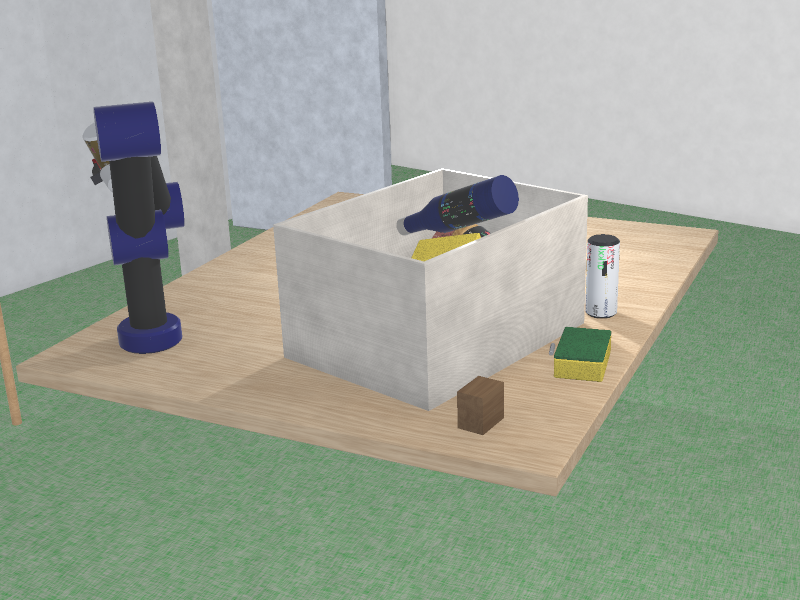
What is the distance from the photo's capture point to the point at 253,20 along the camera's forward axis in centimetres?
449.9

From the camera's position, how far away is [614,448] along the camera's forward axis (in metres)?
2.921

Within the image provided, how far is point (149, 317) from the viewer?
1742 millimetres

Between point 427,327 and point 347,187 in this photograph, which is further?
point 347,187

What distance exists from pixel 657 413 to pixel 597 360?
1.603 m

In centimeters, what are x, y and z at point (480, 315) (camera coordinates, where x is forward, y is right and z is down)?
(156.8, 11.7, 2.2)

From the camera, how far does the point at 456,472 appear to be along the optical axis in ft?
4.635

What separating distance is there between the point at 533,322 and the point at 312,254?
0.362m

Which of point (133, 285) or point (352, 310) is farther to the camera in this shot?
point (133, 285)

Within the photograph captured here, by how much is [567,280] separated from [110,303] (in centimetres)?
270.1

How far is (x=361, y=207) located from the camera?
1761 mm

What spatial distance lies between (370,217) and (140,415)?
65.32 inches

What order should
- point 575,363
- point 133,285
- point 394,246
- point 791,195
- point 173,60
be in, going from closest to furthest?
point 575,363, point 133,285, point 394,246, point 173,60, point 791,195

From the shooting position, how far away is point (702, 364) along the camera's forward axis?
3.390 metres

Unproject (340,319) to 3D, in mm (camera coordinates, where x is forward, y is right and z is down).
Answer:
(1593, -88, 29)

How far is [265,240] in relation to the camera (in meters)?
2.270

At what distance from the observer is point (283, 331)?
169.3 centimetres
